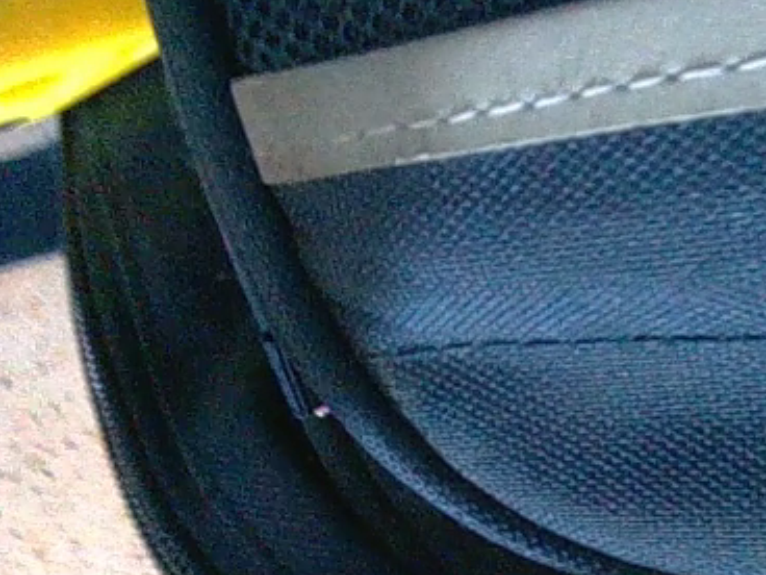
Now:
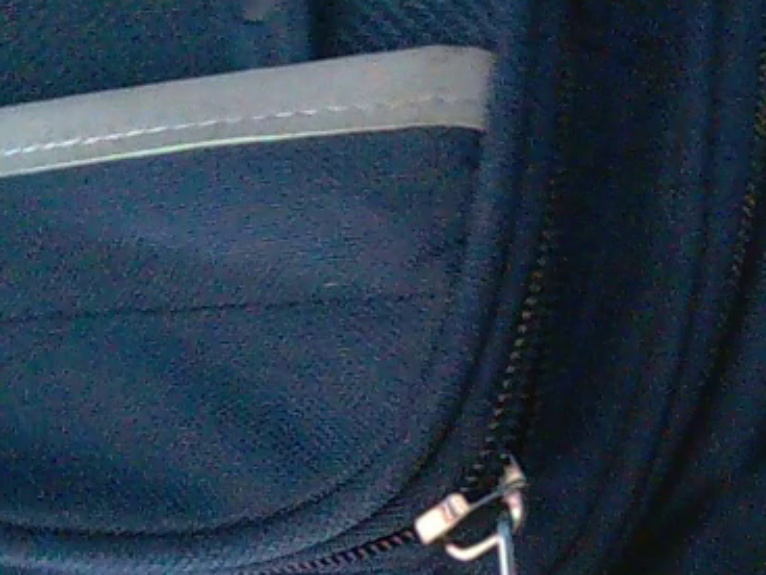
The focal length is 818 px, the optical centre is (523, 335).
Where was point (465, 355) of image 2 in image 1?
moved
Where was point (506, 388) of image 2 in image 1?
moved
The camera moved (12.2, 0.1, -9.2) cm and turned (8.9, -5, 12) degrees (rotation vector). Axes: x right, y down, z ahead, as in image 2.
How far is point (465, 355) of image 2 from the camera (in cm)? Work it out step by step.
Match in image 1: it moved, so can't triangulate
Depth ≈ 10.8 cm
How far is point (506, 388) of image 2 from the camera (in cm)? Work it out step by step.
Match in image 1: it moved, so can't triangulate
Depth ≈ 11.1 cm
